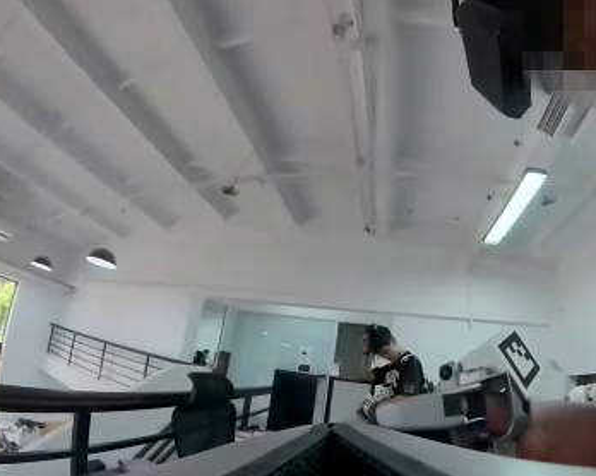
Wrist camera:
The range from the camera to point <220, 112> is 265 cm.
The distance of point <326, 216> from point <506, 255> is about 258 cm.
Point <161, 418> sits 207 cm from the camera.
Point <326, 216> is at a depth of 376 cm.
